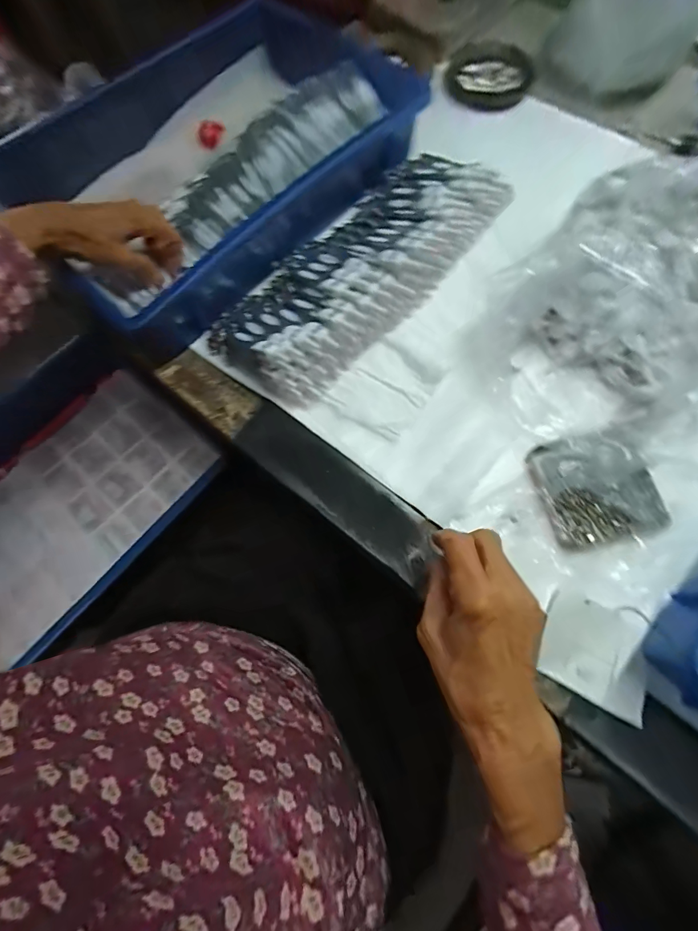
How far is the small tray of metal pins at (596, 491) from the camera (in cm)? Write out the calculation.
Edges: (574, 436), (616, 542)
Physical size ≈ 9.7 cm
Size in the image = √((616 − 574)² + (542 − 436)²) = 114 px
Focal length ≈ 380 px
Distance = focal length × physical size ÷ size in the image = 380 × 9.7 ÷ 114 = 32.3 cm
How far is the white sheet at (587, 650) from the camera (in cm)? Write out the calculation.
Edges: (630, 606), (630, 725)
Physical size ≈ 9.5 cm
Size in the image = 725 − 606 = 119 px
Distance = focal length × physical size ÷ size in the image = 380 × 9.5 ÷ 119 = 30.3 cm
